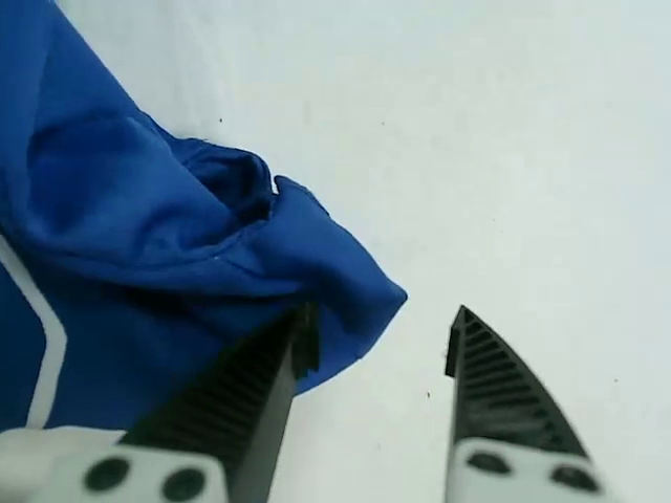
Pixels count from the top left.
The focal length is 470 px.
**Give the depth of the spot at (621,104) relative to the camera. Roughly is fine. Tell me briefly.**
20cm.

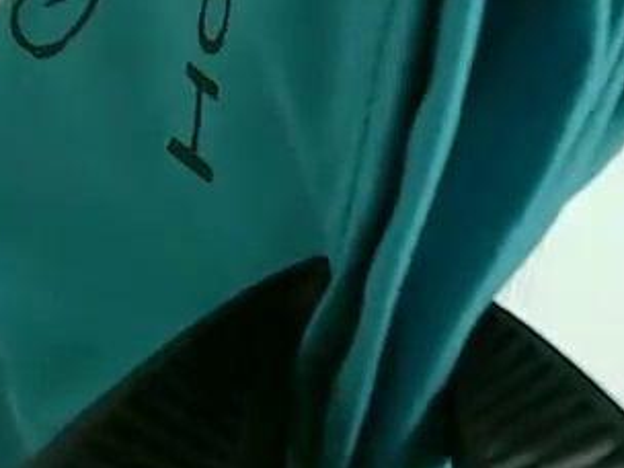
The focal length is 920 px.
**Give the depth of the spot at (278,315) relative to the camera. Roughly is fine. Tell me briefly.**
12cm.

